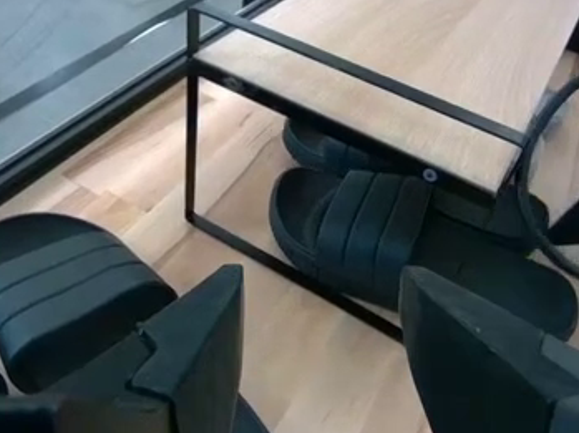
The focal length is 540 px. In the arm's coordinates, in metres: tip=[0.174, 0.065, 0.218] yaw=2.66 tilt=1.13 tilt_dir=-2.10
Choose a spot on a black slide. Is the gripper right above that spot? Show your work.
Black slide: at (360, 224)
Where the gripper would land: below the image
Error right in the image ≈ 0.067 m
Error up in the image ≈ 0.194 m
Image right, in the arm's axes = (cos(yaw), sin(yaw)) = (cos(2.66), sin(2.66)) = (-0.886, 0.463)
Image up, in the arm's axes = (-sin(yaw), cos(yaw)) = (-0.463, -0.886)
Move = error right * image right + error up * image up = 0.067 * (-0.886, 0.463) + 0.194 * (-0.463, -0.886) = (-0.149, -0.141) m
New position = tip + move = (0.174, 0.065) + (-0.149, -0.141) = (0.025, -0.076) m
Length of the move = sqrt((-0.149)^2 + (-0.141)^2) = 0.205 m
Lined up (within 0.02 m)? 0.205 >= 0.02, so no
